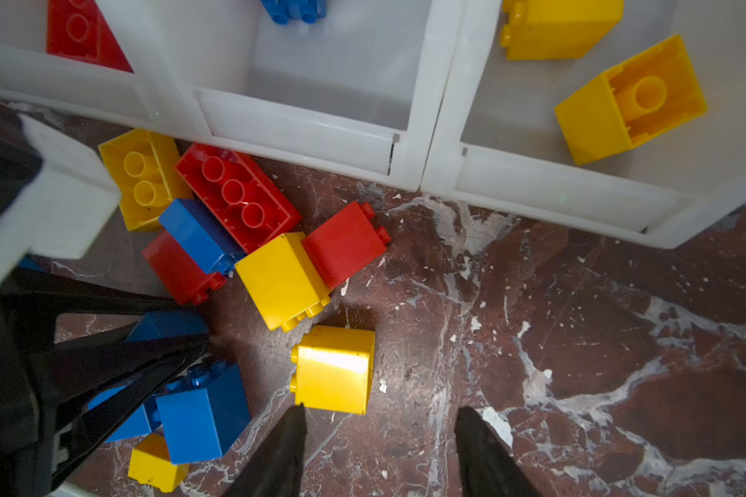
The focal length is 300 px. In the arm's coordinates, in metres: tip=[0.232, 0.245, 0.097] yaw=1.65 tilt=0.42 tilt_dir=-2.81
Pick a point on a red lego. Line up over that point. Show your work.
Red lego: at (345, 244)
Where the gripper would land: (390, 327)
Error right in the picture ≈ -0.024 m
Error up in the picture ≈ 0.048 m
Picture right, in the arm's axes = (cos(yaw), sin(yaw)) = (cos(1.65), sin(1.65)) = (-0.079, 0.997)
Picture up, in the arm's axes = (-sin(yaw), cos(yaw)) = (-0.997, -0.079)
Move = error right * picture right + error up * picture up = -0.024 * (-0.079, 0.997) + 0.048 * (-0.997, -0.079) = (-0.046, -0.028) m
New position = tip + move = (0.232, 0.245) + (-0.046, -0.028) = (0.186, 0.217) m
Length of the move = sqrt((-0.046)^2 + (-0.028)^2) = 0.054 m
Lined up before the move (within 0.02 m)? 0.054 >= 0.02, so no
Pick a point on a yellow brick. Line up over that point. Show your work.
Yellow brick: at (333, 353)
Where the gripper would land: (390, 327)
Error right in the picture ≈ -0.028 m
Error up in the picture ≈ -0.004 m
Picture right, in the arm's axes = (cos(yaw), sin(yaw)) = (cos(1.65), sin(1.65)) = (-0.079, 0.997)
Picture up, in the arm's axes = (-sin(yaw), cos(yaw)) = (-0.997, -0.079)
Move = error right * picture right + error up * picture up = -0.028 * (-0.079, 0.997) + (-0.004) * (-0.997, -0.079) = (0.006, -0.028) m
New position = tip + move = (0.232, 0.245) + (0.006, -0.028) = (0.238, 0.217) m
Length of the move = sqrt(0.006^2 + (-0.028)^2) = 0.029 m
Lined up before the move (within 0.02 m)? 0.029 >= 0.02, so no
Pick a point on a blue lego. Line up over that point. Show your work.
Blue lego: at (187, 218)
Where the gripper would land: (390, 327)
Error right in the picture ≈ -0.104 m
Error up in the picture ≈ 0.062 m
Picture right, in the arm's axes = (cos(yaw), sin(yaw)) = (cos(1.65), sin(1.65)) = (-0.079, 0.997)
Picture up, in the arm's axes = (-sin(yaw), cos(yaw)) = (-0.997, -0.079)
Move = error right * picture right + error up * picture up = -0.104 * (-0.079, 0.997) + 0.062 * (-0.997, -0.079) = (-0.054, -0.109) m
New position = tip + move = (0.232, 0.245) + (-0.054, -0.109) = (0.178, 0.136) m
Length of the move = sqrt((-0.054)^2 + (-0.109)^2) = 0.122 m
Lined up before the move (within 0.02 m)? 0.122 >= 0.02, so no
